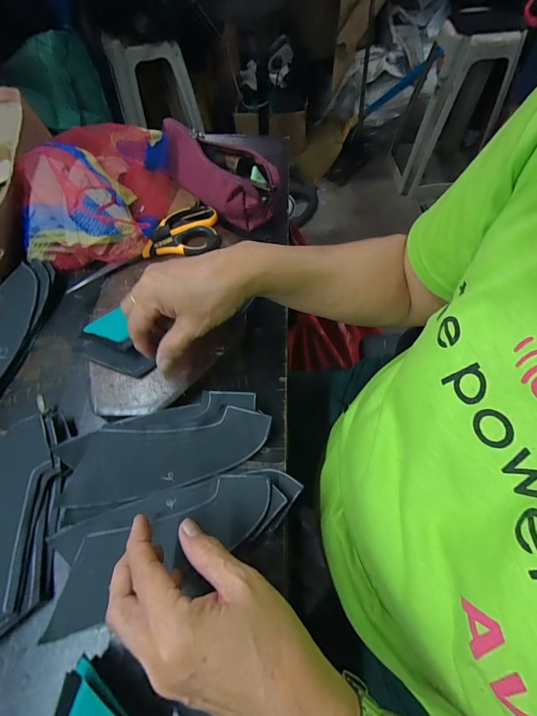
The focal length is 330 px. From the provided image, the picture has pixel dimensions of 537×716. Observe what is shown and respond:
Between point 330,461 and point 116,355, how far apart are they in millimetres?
253

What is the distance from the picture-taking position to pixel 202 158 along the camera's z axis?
0.43 m

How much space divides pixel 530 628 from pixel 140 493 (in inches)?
10.90

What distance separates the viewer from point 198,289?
259mm

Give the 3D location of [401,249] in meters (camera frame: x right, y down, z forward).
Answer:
(0.129, -0.106, 0.323)

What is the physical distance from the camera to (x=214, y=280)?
260 mm

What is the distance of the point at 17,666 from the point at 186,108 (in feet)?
6.67

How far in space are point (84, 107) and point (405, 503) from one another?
6.767 feet

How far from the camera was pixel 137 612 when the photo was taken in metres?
0.20

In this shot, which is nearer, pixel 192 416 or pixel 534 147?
pixel 534 147

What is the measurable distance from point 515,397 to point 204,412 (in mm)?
243

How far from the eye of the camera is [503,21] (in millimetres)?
1104

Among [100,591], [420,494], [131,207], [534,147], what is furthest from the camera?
[131,207]

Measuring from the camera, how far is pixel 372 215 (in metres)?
1.51

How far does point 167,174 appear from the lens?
47.6cm

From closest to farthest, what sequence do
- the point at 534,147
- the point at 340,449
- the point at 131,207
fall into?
1. the point at 534,147
2. the point at 340,449
3. the point at 131,207

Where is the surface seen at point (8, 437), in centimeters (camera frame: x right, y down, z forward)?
(-24.3, 7.4, 31.0)

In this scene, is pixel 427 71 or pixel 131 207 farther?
pixel 427 71

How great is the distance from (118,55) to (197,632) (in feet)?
5.79

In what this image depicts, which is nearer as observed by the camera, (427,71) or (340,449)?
(340,449)

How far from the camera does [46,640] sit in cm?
24.2

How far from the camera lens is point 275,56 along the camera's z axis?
3.467 ft

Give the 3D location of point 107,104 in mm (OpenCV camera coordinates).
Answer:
(-805, -1267, 1657)
